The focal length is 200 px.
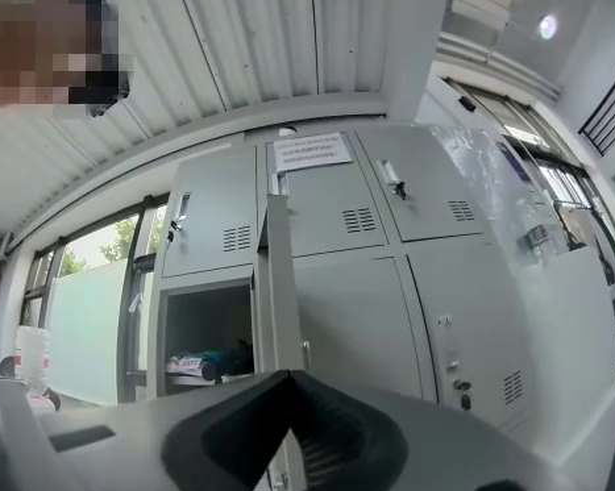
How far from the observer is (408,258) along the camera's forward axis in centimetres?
40.2

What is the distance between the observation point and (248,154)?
1.923 feet

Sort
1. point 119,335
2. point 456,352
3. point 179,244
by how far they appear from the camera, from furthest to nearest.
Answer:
point 119,335
point 179,244
point 456,352

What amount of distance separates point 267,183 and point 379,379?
0.517 metres

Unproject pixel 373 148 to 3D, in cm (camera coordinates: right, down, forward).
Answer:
(19.9, -29.5, 56.6)

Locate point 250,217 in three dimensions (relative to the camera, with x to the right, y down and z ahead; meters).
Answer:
(-0.137, -0.069, 0.472)

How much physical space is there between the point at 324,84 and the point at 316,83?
6.7cm

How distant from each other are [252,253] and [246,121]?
1.335m

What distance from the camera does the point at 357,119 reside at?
1.413m

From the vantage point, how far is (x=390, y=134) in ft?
1.960

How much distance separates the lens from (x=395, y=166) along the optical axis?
52.7cm

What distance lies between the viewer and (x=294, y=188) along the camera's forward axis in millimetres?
505

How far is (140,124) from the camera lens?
3.893ft

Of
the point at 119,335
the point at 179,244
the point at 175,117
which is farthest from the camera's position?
the point at 175,117

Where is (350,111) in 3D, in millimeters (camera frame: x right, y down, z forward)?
(337, -1026, 1381)

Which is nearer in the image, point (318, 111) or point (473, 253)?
point (473, 253)

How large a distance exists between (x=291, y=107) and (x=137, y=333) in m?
1.944

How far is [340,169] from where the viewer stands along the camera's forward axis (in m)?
0.528

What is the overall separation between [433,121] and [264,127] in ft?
4.443

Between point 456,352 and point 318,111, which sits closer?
point 456,352

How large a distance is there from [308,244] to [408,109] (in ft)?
5.222

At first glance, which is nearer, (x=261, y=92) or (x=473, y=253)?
(x=473, y=253)

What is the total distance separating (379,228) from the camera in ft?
1.440
